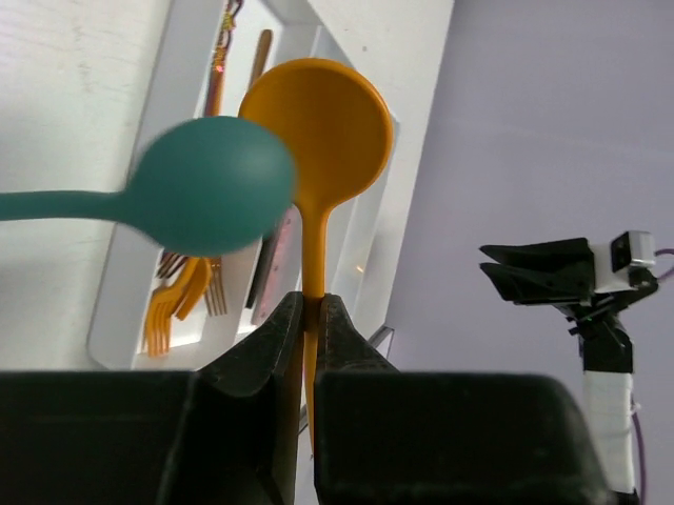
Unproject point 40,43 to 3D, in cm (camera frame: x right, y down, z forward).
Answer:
(-12.4, -9.2, 17.6)

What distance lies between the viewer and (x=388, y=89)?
0.57 metres

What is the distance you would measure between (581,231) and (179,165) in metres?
0.89

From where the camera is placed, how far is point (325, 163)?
121mm

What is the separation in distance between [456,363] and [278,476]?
3.174 feet

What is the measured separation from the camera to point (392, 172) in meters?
0.69

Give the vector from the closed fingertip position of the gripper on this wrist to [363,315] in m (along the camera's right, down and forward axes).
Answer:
(0.069, 0.091, 0.614)

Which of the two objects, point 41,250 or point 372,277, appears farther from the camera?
point 372,277

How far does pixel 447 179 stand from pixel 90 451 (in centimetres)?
93.2

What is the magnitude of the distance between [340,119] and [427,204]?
0.85m

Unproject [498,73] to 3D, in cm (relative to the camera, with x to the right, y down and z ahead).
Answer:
(34.0, -36.8, 82.1)

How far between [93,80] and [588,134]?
0.85 meters

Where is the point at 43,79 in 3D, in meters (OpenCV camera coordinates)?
(-0.126, -0.078, 0.181)

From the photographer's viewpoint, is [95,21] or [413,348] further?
[413,348]

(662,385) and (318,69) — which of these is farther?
(662,385)

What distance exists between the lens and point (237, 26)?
0.898ft

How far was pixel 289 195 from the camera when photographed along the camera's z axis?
0.398ft

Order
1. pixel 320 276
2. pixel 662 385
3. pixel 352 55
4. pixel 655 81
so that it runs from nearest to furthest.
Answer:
pixel 320 276, pixel 352 55, pixel 655 81, pixel 662 385

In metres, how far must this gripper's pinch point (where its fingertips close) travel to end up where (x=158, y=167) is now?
0.07

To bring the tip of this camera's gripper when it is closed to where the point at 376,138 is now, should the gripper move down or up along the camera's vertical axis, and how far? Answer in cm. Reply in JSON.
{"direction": "up", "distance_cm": 5.0}

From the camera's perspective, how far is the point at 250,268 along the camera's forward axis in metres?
0.32

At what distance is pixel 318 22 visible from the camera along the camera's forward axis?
12.11 inches

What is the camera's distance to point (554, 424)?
0.03 meters

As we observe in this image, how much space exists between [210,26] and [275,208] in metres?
0.15

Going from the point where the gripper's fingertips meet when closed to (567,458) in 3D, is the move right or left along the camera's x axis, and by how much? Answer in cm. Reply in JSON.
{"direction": "right", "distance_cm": 2.3}

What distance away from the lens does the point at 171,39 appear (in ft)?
0.74

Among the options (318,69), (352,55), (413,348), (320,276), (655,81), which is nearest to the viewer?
(318,69)
